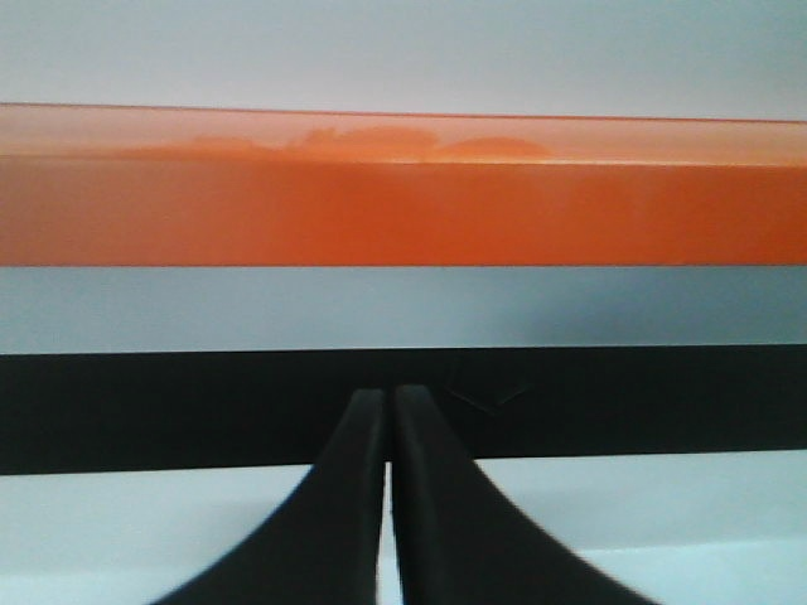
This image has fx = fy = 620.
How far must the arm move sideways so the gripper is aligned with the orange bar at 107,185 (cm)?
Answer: left: 5.1 cm
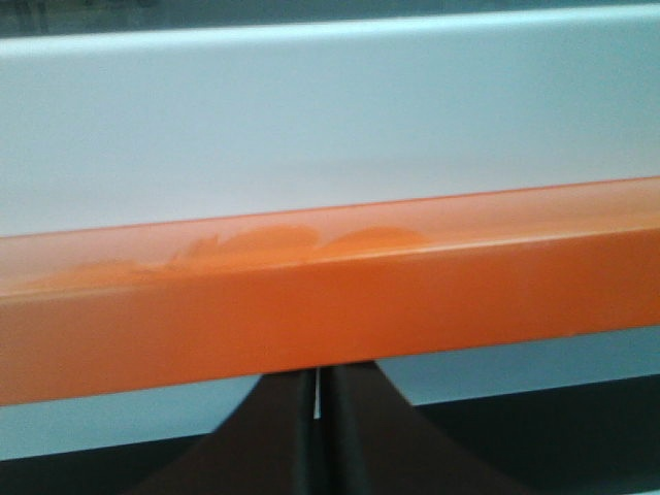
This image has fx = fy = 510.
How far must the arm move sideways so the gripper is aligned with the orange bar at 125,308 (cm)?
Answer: left: 3.3 cm
